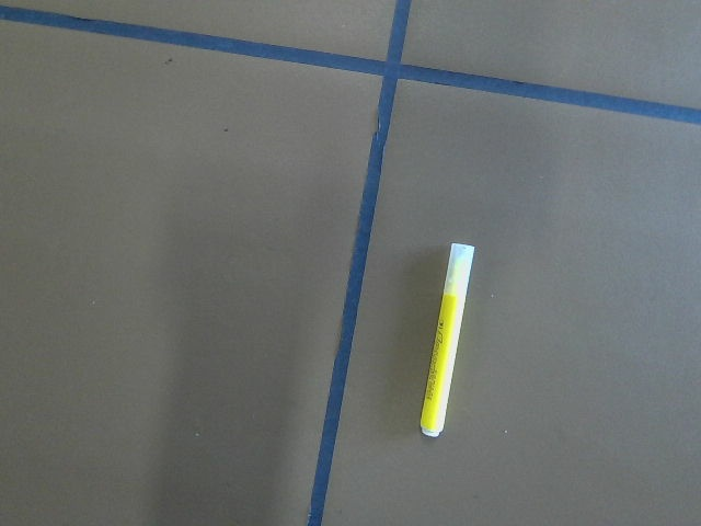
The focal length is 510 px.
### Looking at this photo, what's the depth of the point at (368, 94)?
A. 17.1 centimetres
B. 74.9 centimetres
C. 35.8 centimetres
C

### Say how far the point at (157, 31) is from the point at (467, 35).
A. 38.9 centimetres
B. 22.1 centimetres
B

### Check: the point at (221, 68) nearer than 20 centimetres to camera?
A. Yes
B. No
B

